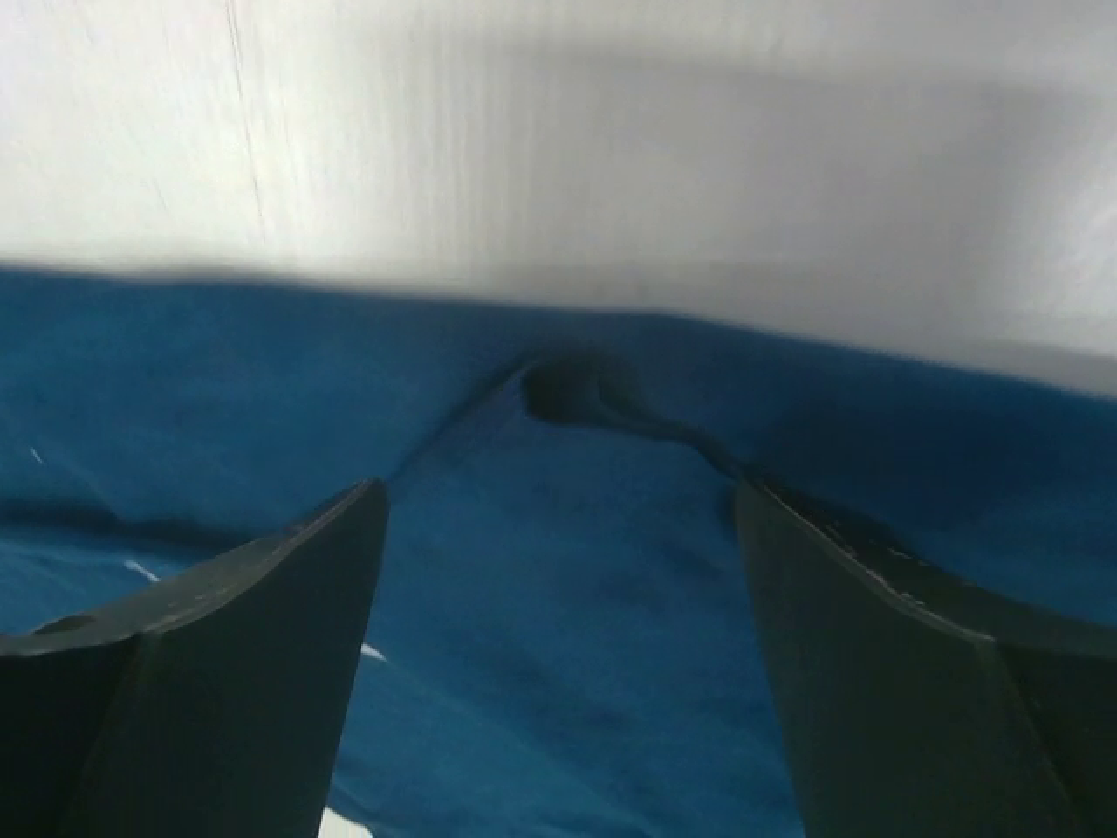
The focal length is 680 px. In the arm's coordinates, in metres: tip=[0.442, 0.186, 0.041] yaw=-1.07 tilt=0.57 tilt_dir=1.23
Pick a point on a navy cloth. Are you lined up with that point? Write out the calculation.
Navy cloth: at (561, 681)
Where the gripper would land: (588, 465)
Gap right in the image: about -0.009 m
Gap up in the image: about -0.081 m
Image right, in the arm's axes = (cos(yaw), sin(yaw)) = (cos(-1.07), sin(-1.07)) = (0.480, -0.877)
Image up, in the arm's axes = (-sin(yaw), cos(yaw)) = (0.877, 0.480)
Move = gap right * image right + gap up * image up = -0.009 * (0.480, -0.877) + (-0.081) * (0.877, 0.480) = (-0.075, -0.031) m
Goal = tip + move = (0.442, 0.186) + (-0.075, -0.031) = (0.367, 0.155) m
Length of the move = sqrt((-0.075)^2 + (-0.031)^2) = 0.081 m
Lined up (within 0.02 m)? 0.081 >= 0.02, so no
